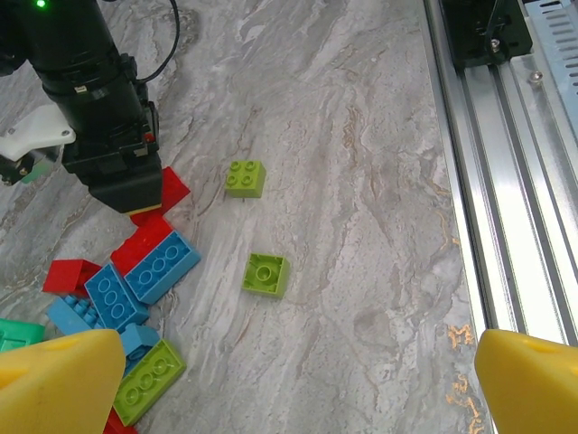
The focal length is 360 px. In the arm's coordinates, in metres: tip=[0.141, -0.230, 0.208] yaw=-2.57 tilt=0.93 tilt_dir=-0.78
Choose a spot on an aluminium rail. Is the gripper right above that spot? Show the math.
Aluminium rail: at (506, 180)
Going straight down, the gripper lands at: (373, 375)
Error right in the image ≈ 0.124 m
Error up in the image ≈ 0.150 m
Image right, in the arm's axes = (cos(yaw), sin(yaw)) = (cos(-2.57), sin(-2.57)) = (-0.841, -0.541)
Image up, in the arm's axes = (-sin(yaw), cos(yaw)) = (0.541, -0.841)
Move = error right · image right + error up · image up = 0.124 · (-0.841, -0.541) + 0.150 · (0.541, -0.841) = (-0.023, -0.193) m
Target = tip + move = (0.141, -0.230) + (-0.023, -0.193) = (0.118, -0.423) m
Distance to move = √((-0.023)² + (-0.193)²) = 0.194 m
Lined up (within 0.02 m)? 0.194 ≥ 0.02, so no
